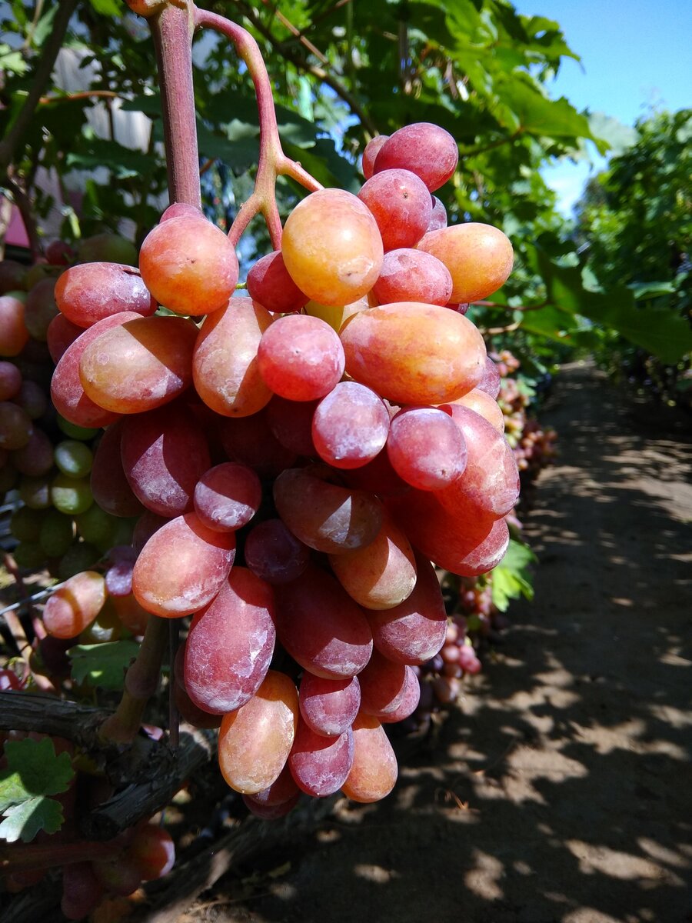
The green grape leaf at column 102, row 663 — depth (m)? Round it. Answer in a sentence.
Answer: From the lens, the green grape leaf at column 102, row 663 is about 0.32 metres away.
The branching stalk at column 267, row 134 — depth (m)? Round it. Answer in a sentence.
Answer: From the lens, the branching stalk at column 267, row 134 is about 0.19 metres away.
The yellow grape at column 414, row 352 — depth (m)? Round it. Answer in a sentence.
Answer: From the lens, the yellow grape at column 414, row 352 is about 0.16 metres away.
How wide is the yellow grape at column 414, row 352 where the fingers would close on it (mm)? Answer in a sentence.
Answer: From the image, the width of the yellow grape at column 414, row 352 is estimated at 24 millimetres.
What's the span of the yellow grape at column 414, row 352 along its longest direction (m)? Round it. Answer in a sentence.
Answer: From one end to the other, the yellow grape at column 414, row 352 is roughly 0.04 metres.
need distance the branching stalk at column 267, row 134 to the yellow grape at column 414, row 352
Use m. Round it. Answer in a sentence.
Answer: The distance separating the branching stalk at column 267, row 134 and the yellow grape at column 414, row 352 is roughly 0.08 metres.
